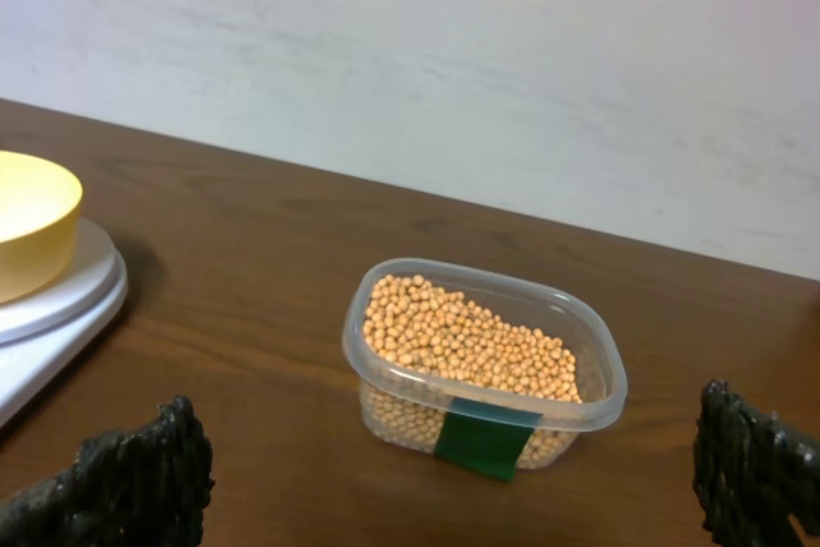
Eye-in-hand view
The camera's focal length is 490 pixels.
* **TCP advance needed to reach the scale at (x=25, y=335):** 0.15m.
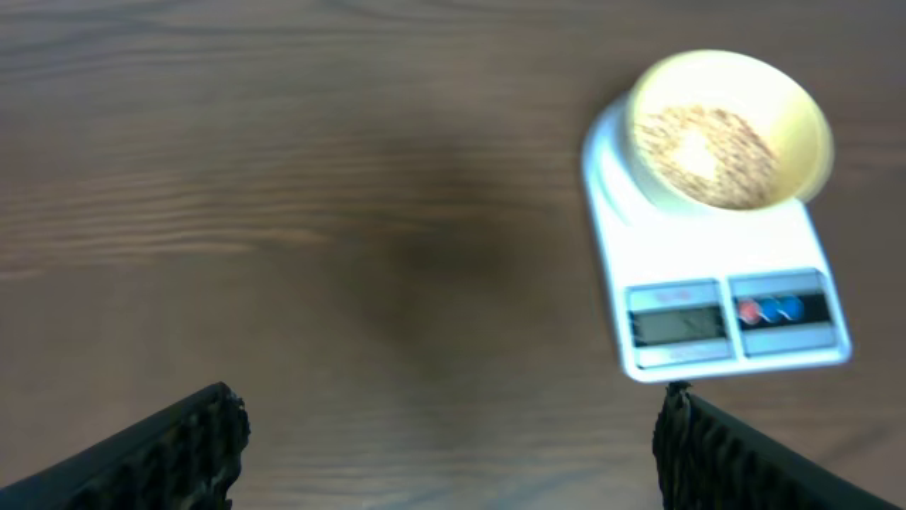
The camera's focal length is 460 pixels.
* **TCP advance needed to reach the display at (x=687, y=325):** 0.18m.
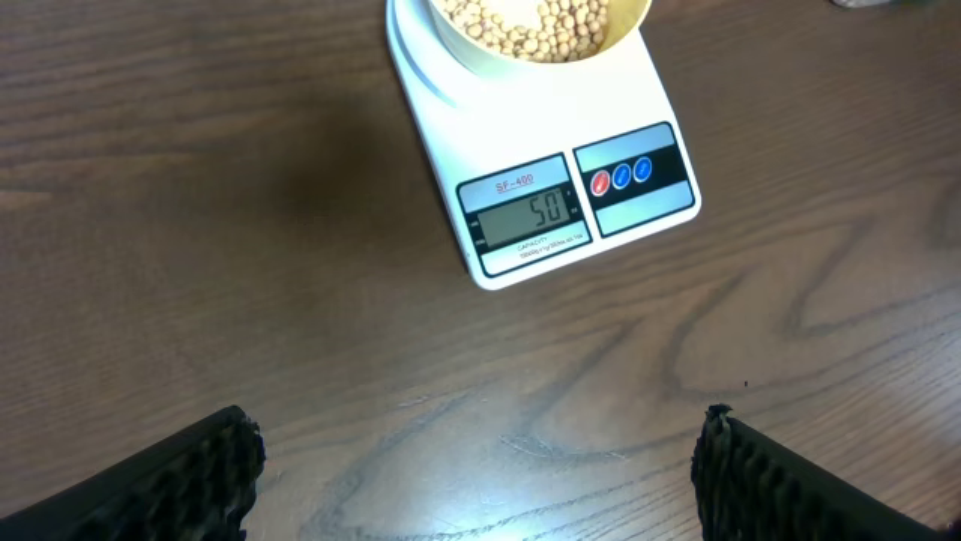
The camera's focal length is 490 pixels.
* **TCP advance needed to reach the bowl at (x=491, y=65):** 0.18m.
